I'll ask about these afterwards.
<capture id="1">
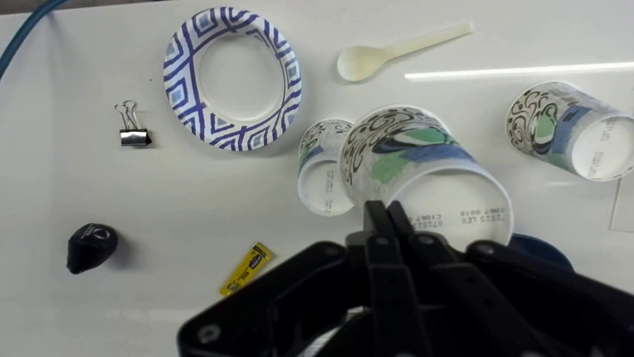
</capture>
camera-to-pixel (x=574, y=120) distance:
0.319 metres
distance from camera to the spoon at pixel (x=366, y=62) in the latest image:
0.400 metres
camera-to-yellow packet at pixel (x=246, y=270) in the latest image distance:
0.520 metres
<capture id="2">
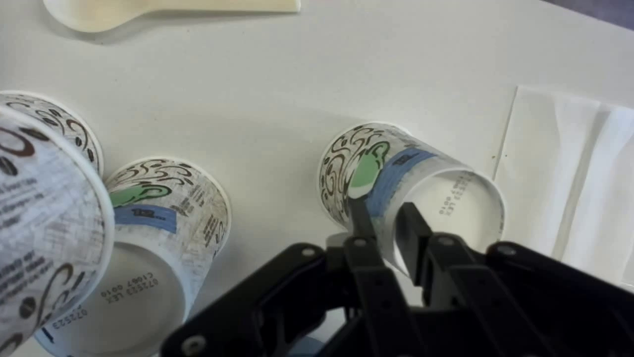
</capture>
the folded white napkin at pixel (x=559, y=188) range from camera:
0.314 metres
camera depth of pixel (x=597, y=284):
0.103 metres
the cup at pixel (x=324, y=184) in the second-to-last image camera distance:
0.352 metres
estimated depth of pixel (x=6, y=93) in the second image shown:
0.222 metres
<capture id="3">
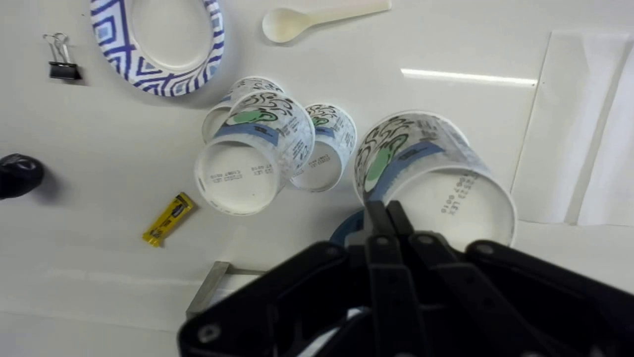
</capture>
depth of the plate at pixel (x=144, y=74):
0.441 metres
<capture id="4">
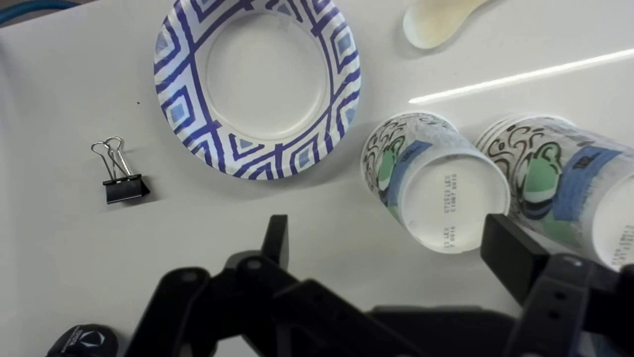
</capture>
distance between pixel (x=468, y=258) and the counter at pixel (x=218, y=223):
0.232 metres
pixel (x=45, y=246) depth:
0.346 metres
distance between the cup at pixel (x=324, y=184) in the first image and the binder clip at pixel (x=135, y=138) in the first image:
0.260 metres
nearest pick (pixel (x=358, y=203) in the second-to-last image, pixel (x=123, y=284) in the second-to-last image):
Pixel (x=358, y=203) in the second-to-last image
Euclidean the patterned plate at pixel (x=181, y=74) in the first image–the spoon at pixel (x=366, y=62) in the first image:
0.206 metres
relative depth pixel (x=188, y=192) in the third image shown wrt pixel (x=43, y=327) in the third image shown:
-0.141 metres
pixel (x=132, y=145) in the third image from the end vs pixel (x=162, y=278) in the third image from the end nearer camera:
Pixel (x=162, y=278) in the third image from the end
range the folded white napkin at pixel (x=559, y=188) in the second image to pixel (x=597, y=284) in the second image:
0.249 metres
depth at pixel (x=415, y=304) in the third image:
0.089 metres
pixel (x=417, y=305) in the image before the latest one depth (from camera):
0.089 metres
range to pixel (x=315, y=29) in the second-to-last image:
0.427 metres
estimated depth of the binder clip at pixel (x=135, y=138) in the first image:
0.451 metres
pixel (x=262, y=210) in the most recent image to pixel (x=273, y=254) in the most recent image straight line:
0.207 metres
